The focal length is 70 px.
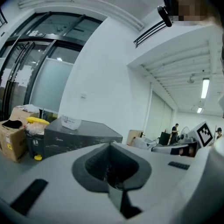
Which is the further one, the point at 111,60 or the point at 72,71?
the point at 111,60

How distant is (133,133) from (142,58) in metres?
1.940

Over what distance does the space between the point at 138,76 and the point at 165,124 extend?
11.679ft

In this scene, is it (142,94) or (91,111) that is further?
(142,94)

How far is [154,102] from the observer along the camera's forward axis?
2.509m

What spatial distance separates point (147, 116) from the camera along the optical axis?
2098mm

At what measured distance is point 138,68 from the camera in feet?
5.450

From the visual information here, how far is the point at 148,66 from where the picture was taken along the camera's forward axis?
5.446 ft

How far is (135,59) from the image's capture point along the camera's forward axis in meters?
1.286

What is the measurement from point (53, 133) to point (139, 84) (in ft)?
6.875

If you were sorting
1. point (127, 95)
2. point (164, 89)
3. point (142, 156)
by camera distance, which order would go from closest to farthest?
point (142, 156) → point (127, 95) → point (164, 89)

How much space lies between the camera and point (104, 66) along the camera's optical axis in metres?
1.264

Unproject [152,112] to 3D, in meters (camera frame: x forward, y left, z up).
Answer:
(2.486, -1.659, -0.029)

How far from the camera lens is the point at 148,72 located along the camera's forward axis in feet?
6.049

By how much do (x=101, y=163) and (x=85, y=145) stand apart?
0.378m

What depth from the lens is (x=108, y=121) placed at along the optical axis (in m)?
1.432

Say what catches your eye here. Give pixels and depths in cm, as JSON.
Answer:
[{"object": "machine", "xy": [78, 137], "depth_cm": 36.6}]

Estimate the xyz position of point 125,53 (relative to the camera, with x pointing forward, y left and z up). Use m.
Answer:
(1.470, -0.391, 1.650)
